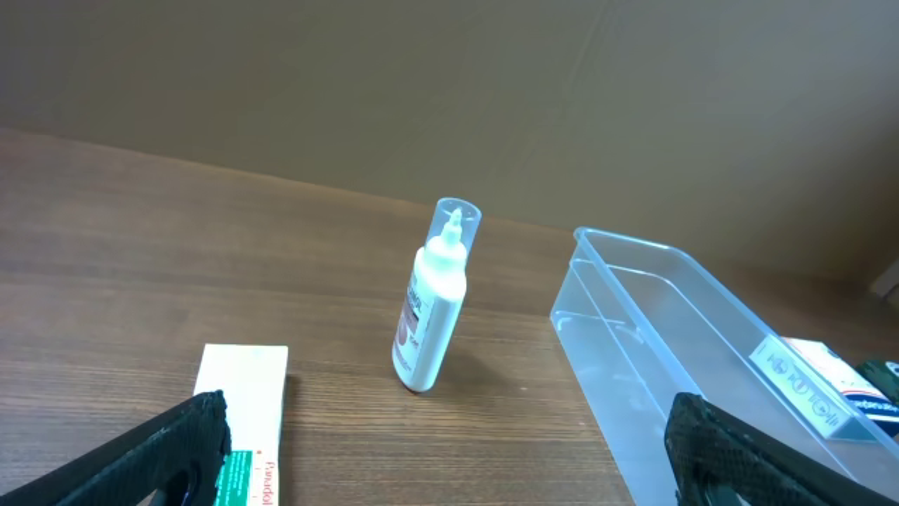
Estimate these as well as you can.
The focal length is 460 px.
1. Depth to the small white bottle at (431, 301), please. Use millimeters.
Estimated at 289 millimeters.
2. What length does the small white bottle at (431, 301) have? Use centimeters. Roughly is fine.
It measures roughly 14 centimeters.
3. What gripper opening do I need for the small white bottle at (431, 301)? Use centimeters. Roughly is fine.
Roughly 4 centimeters.
